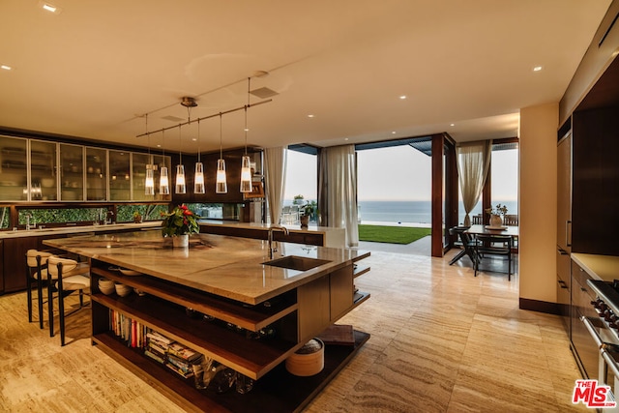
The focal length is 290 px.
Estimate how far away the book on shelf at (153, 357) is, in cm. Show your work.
Edges: (144, 350), (164, 361)
Real span ≈ 18.6 cm
Span in pixels = √((164 − 144)² + (361 − 350)²) = 23 px
Depth = focal length × real span ÷ span in pixels = 290 × 18.6 ÷ 23 = 234.5 cm
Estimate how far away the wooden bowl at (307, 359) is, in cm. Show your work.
Edges: (285, 360), (324, 360)
Real span ≈ 29.7 cm
Span in pixels = 324 − 285 = 39 px
Depth = focal length × real span ÷ span in pixels = 290 × 29.7 ÷ 39 = 220.8 cm
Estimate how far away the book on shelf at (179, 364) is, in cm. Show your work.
Edges: (167, 361), (192, 370)
Real span ≈ 20.0 cm
Span in pixels = √((192 − 167)² + (370 − 361)²) = 27 px
Depth = focal length × real span ÷ span in pixels = 290 × 20.0 ÷ 27 = 214.8 cm
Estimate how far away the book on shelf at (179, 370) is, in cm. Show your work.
Edges: (168, 362), (192, 376)
Real span ≈ 20.8 cm
Span in pixels = √((192 − 168)² + (376 − 362)²) = 28 px
Depth = focal length × real span ÷ span in pixels = 290 × 20.8 ÷ 28 = 215.4 cm
